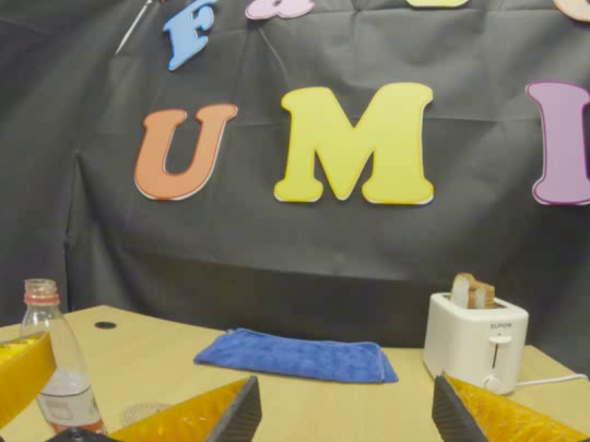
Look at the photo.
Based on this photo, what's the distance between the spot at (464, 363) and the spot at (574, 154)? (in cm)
About 51.2 centimeters.

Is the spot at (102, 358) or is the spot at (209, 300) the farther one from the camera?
The spot at (209, 300).

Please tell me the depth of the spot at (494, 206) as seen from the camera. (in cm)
About 60.2 centimeters.

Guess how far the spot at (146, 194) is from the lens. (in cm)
About 93.7 centimeters.

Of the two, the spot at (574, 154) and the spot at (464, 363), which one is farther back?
The spot at (574, 154).

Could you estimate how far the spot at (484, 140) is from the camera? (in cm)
About 62.2 centimeters.

